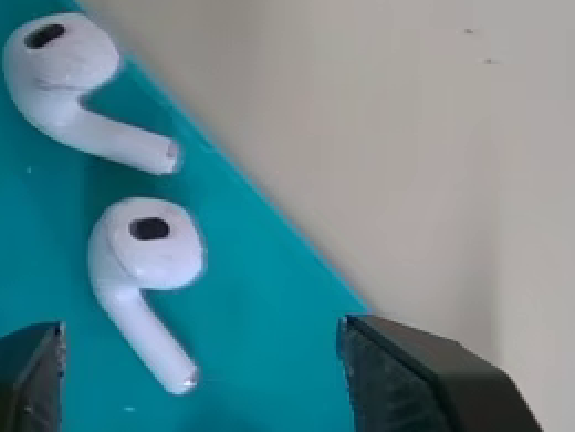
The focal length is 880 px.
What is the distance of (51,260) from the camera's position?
0.158m

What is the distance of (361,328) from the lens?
0.097 meters

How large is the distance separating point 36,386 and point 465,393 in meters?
0.038

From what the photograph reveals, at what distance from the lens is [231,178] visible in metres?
0.171

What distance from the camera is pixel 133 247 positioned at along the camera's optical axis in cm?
15.1

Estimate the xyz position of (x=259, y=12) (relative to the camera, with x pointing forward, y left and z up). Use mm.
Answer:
(173, 6, 39)

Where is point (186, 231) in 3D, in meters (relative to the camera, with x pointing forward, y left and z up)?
(0.157, 0.018, -0.003)

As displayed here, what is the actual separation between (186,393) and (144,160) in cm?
4.5

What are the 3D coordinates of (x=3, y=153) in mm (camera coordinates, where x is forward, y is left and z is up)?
(156, 52, 11)

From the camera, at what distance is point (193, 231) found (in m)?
0.158

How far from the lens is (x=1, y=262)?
156mm

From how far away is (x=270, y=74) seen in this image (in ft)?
0.567

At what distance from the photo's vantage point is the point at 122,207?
0.156 meters

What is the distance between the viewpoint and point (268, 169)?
0.173 m
